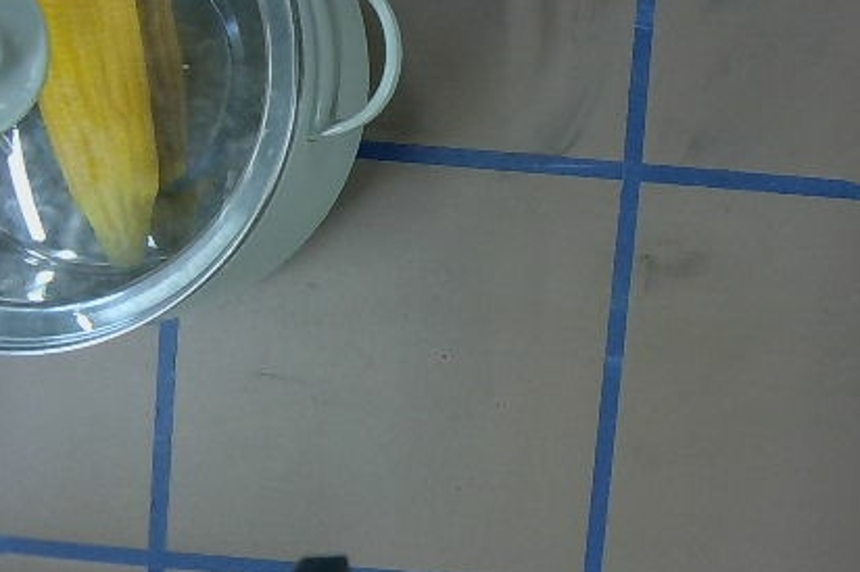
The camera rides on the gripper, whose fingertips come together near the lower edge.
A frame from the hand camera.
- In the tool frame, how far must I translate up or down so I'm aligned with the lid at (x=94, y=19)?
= Up: 11.7 cm
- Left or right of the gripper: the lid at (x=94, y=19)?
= left
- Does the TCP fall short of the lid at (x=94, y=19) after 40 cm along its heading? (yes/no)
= No
